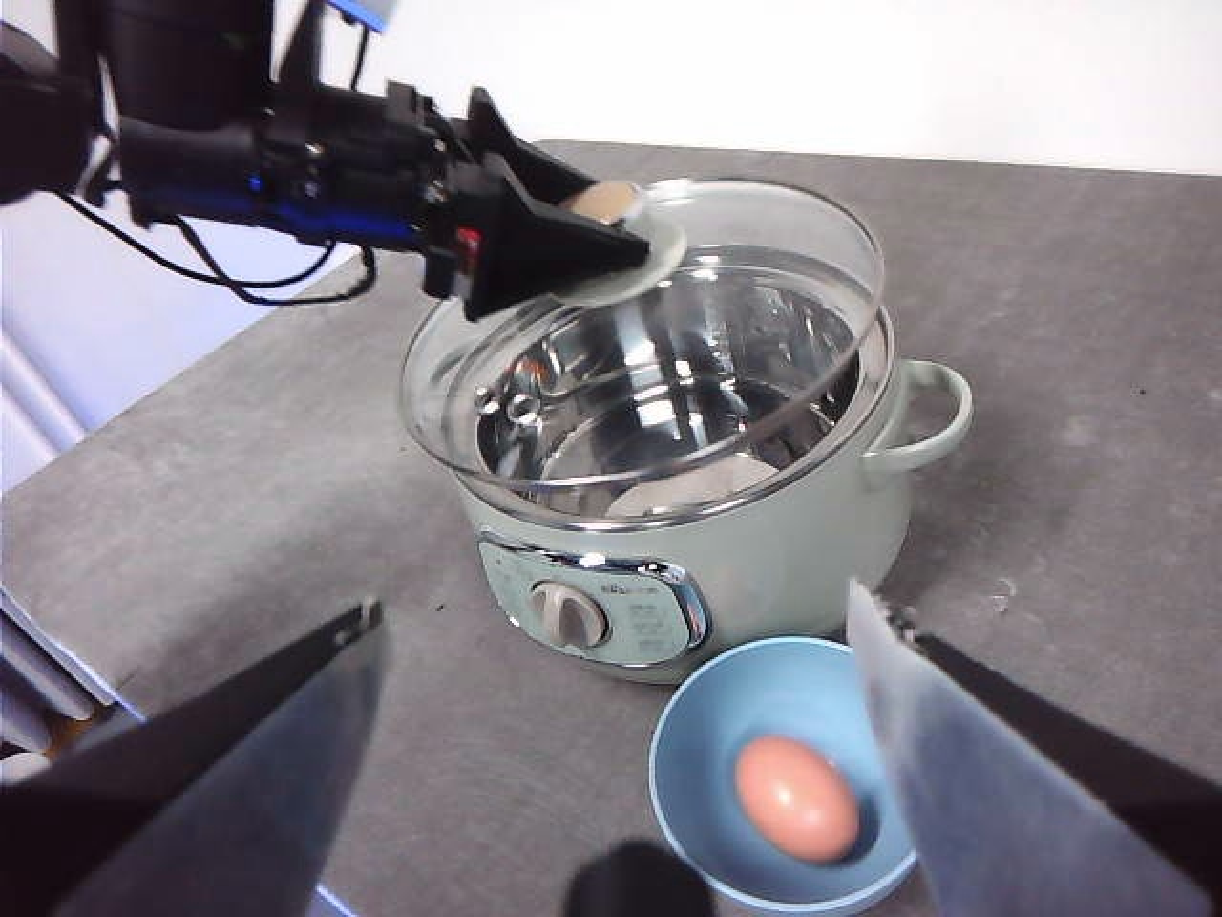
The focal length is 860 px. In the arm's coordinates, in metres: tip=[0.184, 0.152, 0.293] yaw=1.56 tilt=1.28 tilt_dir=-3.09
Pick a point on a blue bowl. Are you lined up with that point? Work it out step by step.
Blue bowl: at (783, 686)
Where the gripper would land if lowered vertically: below the picture
Error right in the picture ≈ 0.030 m
Error up in the picture ≈ 0.161 m
Picture right, in the arm's axes = (cos(yaw), sin(yaw)) = (cos(1.56), sin(1.56)) = (0.011, 1.000)
Picture up, in the arm's axes = (-sin(yaw), cos(yaw)) = (-1.000, 0.011)
Move = error right · picture right + error up · picture up = 0.030 · (0.011, 1.000) + 0.161 · (-1.000, 0.011) = (-0.161, 0.032) m
New position = tip + move = (0.184, 0.152) + (-0.161, 0.032) = (0.023, 0.184) m
Length of the move = √((-0.161)² + 0.032²) = 0.164 m
Lined up (within 0.02 m)? 0.164 ≥ 0.02, so no
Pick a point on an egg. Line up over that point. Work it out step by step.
Egg: at (795, 797)
Where the gripper would land if lowered vertically: below the picture
Error right in the picture ≈ 0.027 m
Error up in the picture ≈ 0.104 m
Picture right, in the arm's axes = (cos(yaw), sin(yaw)) = (cos(1.56), sin(1.56)) = (0.011, 1.000)
Picture up, in the arm's axes = (-sin(yaw), cos(yaw)) = (-1.000, 0.011)
Move = error right · picture right + error up · picture up = 0.027 · (0.011, 1.000) + 0.104 · (-1.000, 0.011) = (-0.104, 0.028) m
New position = tip + move = (0.184, 0.152) + (-0.104, 0.028) = (0.080, 0.180) m
Length of the move = √((-0.104)² + 0.028²) = 0.108 m
Lined up already (within 0.02 m)? 0.108 ≥ 0.02, so no
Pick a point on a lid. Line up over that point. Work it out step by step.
Lid: at (655, 383)
Where the gripper would land if lowered vertically: below the picture
Error right in the picture ≈ -0.018 m
Error up in the picture ≈ 0.358 m
Picture right, in the arm's axes = (cos(yaw), sin(yaw)) = (cos(1.56), sin(1.56)) = (0.011, 1.000)
Picture up, in the arm's axes = (-sin(yaw), cos(yaw)) = (-1.000, 0.011)
Move = error right · picture right + error up · picture up = -0.018 · (0.011, 1.000) + 0.358 · (-1.000, 0.011) = (-0.358, -0.014) m
New position = tip + move = (0.184, 0.152) + (-0.358, -0.014) = (-0.174, 0.138) m
Length of the move = √((-0.358)² + (-0.014)²) = 0.358 m
Lined up already (within 0.02 m)? 0.358 ≥ 0.02, so no
